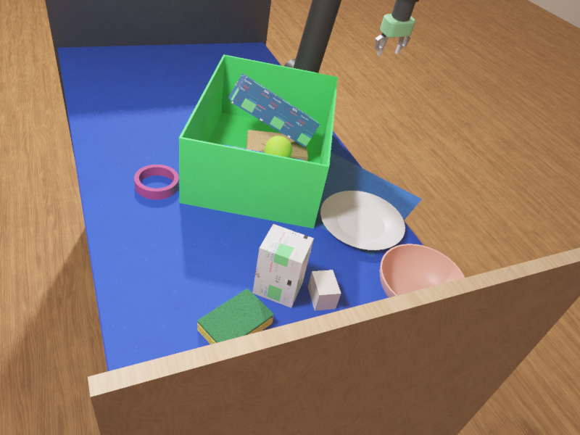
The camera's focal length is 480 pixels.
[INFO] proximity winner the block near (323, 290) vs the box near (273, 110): block
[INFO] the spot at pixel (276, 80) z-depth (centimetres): 127.1
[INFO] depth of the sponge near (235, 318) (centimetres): 82.8
